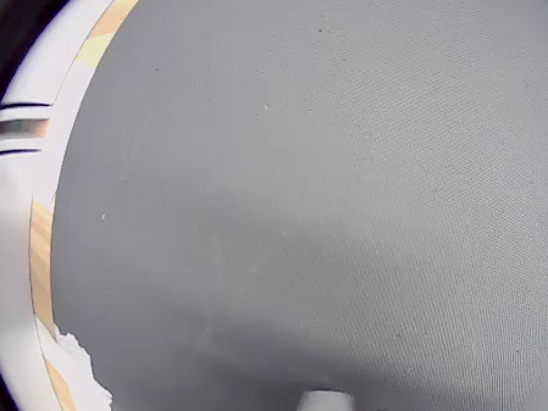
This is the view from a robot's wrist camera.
In this picture, how far from the camera is the spot at (289,315)? Measure in centimeters.

8.6cm

Please tell me the depth of the spot at (408,81) as seen from the camera. Measure in centimeters.

7.7cm

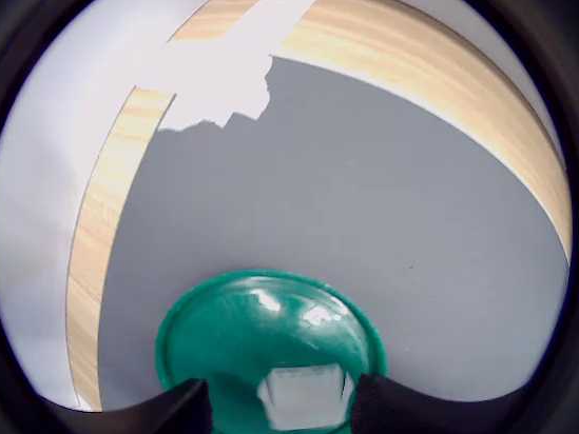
In this picture, how far from the camera is the terminal @ (305,395)? Measure in centimeters.

8.3cm

Please tell me the depth of the spot at (224,413) as seen from the camera. Measure in centimeters.

9.1cm

